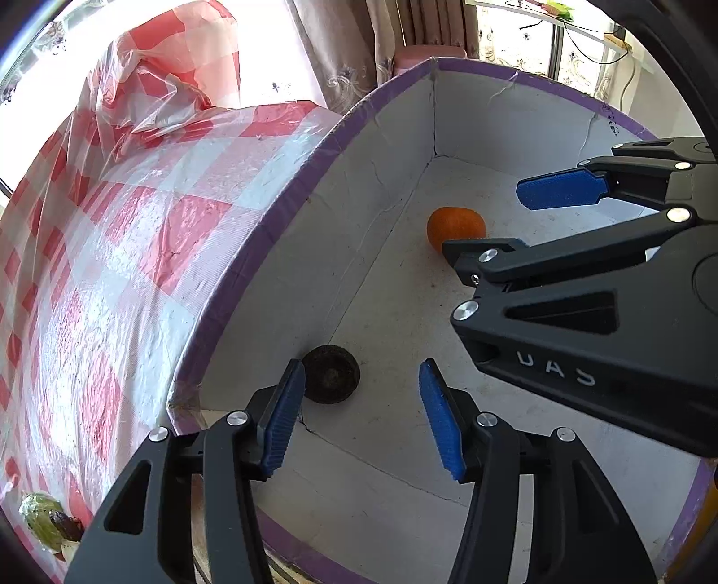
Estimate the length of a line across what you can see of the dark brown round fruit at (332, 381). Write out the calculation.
Physical size ≈ 3.8 cm
Edges: (329, 344), (334, 403)
Size in the image = √((334 - 329)² + (403 - 344)²) = 59 px
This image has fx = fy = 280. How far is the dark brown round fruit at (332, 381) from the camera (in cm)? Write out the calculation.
Depth = focal length × physical size / size in the image = 280 × 3.8 / 59 = 18.0 cm
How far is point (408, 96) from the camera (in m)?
0.167
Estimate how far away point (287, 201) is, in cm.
11.7
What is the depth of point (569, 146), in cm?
17.1
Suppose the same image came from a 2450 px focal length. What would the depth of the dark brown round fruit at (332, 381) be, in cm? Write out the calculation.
Depth = focal length × physical size / size in the image = 2450 × 3.8 / 59 = 157.8 cm
